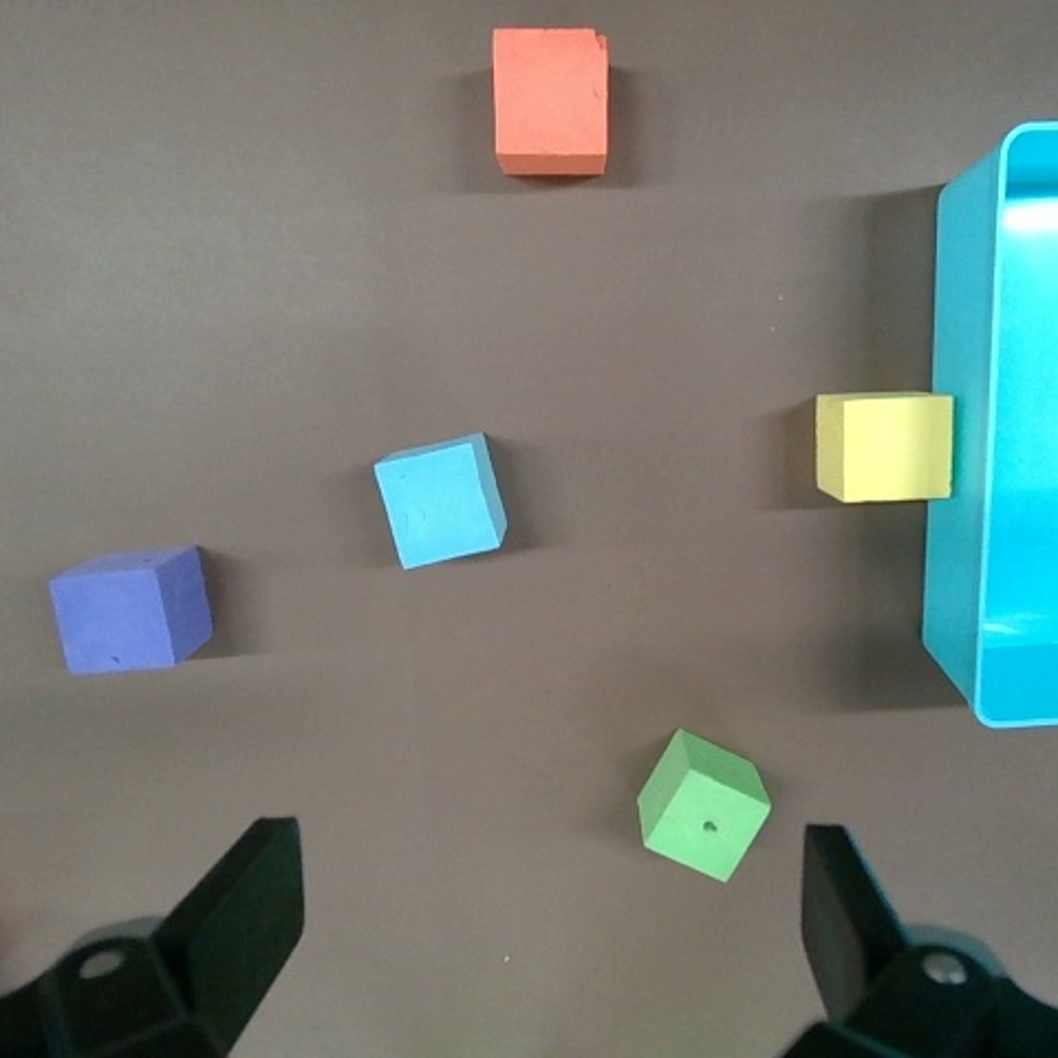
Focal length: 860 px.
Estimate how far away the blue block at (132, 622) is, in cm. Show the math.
Physical size ~ 6.8 cm
Edges: (126, 554), (137, 668)
Apparent size = sqrt((137 - 126)**2 + (668 - 554)**2) = 115 px
Distance = focal length * physical size / apparent size = 860 * 6.8 / 115 = 50.9 cm
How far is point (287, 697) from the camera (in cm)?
56.3
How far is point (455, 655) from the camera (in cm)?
56.2
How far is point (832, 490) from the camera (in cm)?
51.4
